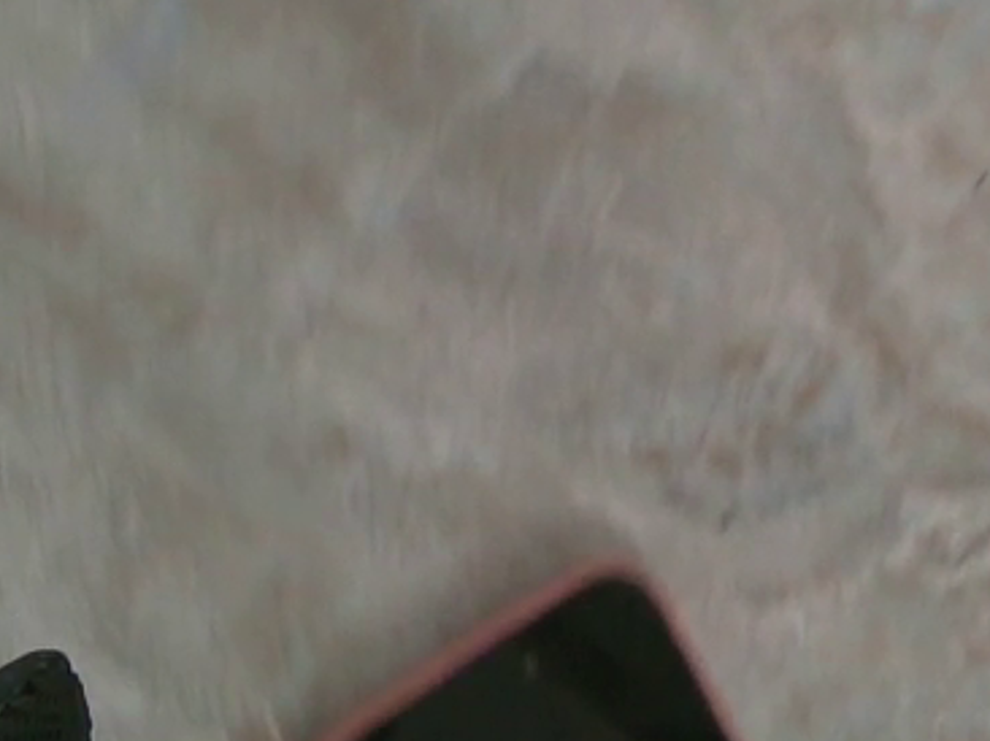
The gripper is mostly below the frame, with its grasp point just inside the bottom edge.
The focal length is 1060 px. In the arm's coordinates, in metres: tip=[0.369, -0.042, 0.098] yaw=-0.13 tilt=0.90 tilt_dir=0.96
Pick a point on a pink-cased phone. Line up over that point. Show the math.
Pink-cased phone: at (404, 690)
Going straight down, the gripper lands at: (306, 687)
Error right in the picture ≈ 0.013 m
Error up in the picture ≈ 0.000 m
Picture right, in the arm's axes = (cos(yaw), sin(yaw)) = (cos(-0.13), sin(-0.13)) = (0.992, -0.130)
Picture up, in the arm's axes = (-sin(yaw), cos(yaw)) = (0.130, 0.992)
Move = error right × picture right + error up × picture up = 0.013 × (0.992, -0.130) + 0.000 × (0.130, 0.992) = (0.013, -0.002) m
Target = tip + move = (0.369, -0.042) + (0.013, -0.002) = (0.382, -0.044) m
Distance to move = √(0.013² + (-0.002)²) = 0.013 m
Lined up to begin with (within 0.02 m)? 0.013 < 0.02, so yes
